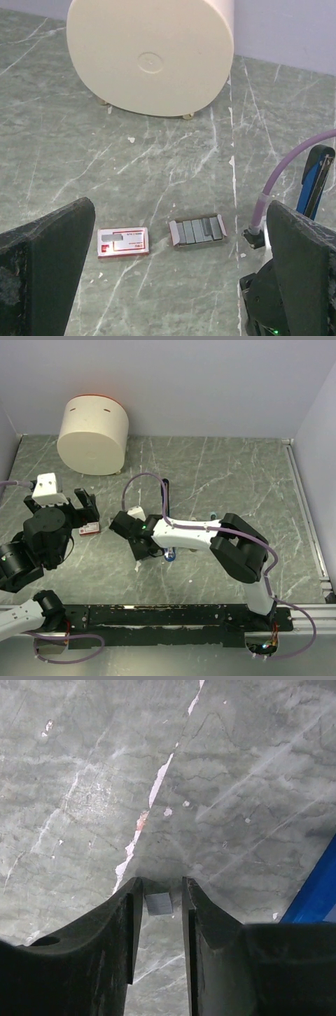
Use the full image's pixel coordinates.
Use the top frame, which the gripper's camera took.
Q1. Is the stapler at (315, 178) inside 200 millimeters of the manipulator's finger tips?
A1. nope

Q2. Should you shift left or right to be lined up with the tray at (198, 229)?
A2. right

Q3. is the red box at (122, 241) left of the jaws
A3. yep

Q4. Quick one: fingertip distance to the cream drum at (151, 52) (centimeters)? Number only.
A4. 31.8

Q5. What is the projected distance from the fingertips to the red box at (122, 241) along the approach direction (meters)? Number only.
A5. 0.102

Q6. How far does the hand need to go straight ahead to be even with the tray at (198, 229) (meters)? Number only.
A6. 0.136

